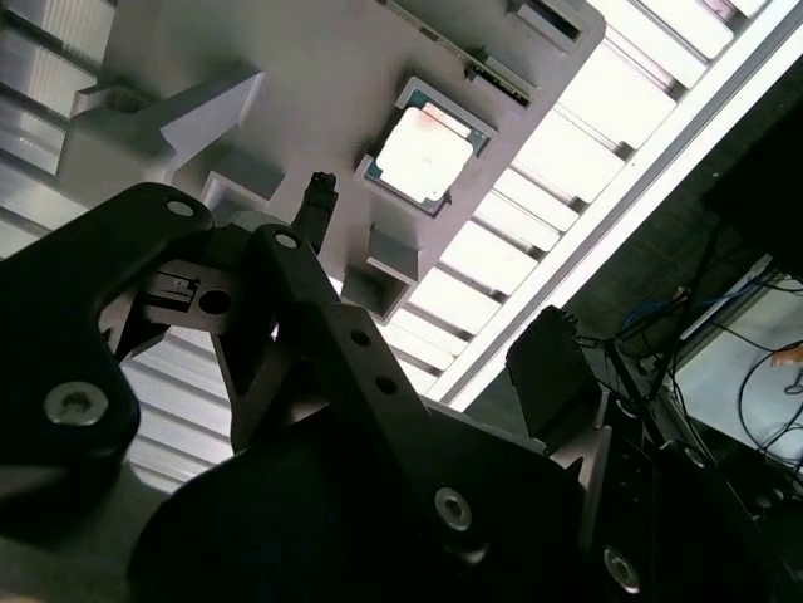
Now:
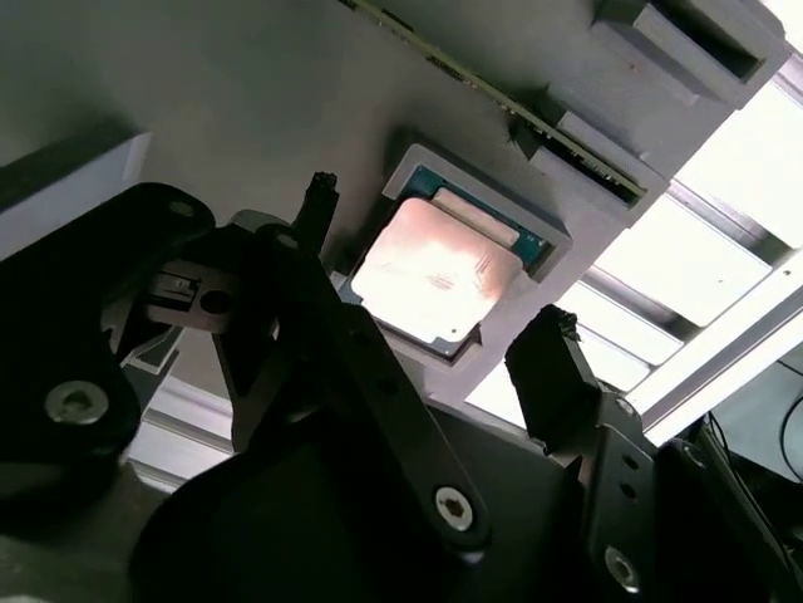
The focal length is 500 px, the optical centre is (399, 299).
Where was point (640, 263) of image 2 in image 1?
[546, 158]
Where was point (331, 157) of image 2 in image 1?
[366, 87]
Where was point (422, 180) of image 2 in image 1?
[417, 97]
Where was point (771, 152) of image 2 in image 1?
[613, 88]
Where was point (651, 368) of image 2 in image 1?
[561, 234]
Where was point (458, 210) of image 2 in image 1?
[437, 115]
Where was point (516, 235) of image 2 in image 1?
[468, 131]
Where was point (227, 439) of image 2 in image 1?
hidden
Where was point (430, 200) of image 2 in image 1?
[421, 109]
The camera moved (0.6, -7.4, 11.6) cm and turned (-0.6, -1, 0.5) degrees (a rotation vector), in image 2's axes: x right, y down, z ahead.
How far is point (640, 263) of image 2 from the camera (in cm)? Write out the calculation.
Match in image 1: (546, 158)
Lens distortion: small
With the camera's turn undone = (546, 158) rotated by (0.6, 1, -0.5) degrees = (555, 150)
Shift in y = 150 - 263 = -113 px
Pixels from centre = 150 - 299 = -149 px
Depth = (focal length · move down - pixels from centre · move ahead) / shift = (500 · (-7.4) - (-149) · 11.6) / (-113) = (-3700 - (-1728.4)) / (-113) = -1971.6 / (-113) = 17.4 cm
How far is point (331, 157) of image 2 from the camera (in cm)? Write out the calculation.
Match in image 1: (366, 87)
Lens distortion: small
With the camera's turn undone = (366, 87) rotated by (0.6, 1, -0.5) degrees = (373, 81)
Shift in y = 81 - 157 = -76 px
Pixels from centre = 81 - 299 = -218 px
Depth = (focal length · move down - pixels from centre · move ahead) / shift = (500 · (-7.4) - (-218) · 11.6) / (-76) = (-3700 - (-2528.8)) / (-76) = -1171.2 / (-76) = 15.4 cm
